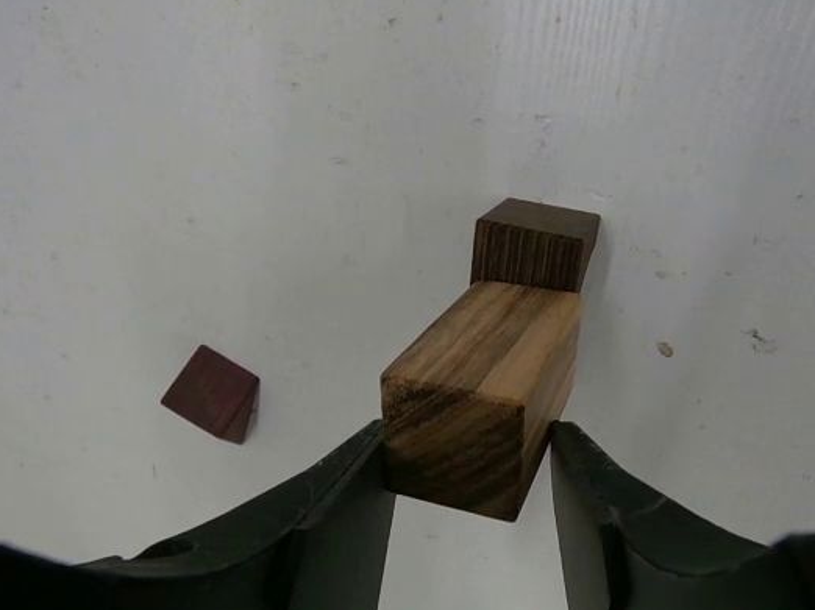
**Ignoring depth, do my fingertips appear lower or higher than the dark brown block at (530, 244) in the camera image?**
Lower

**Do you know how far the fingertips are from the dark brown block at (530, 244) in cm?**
Roughly 5.2 centimeters

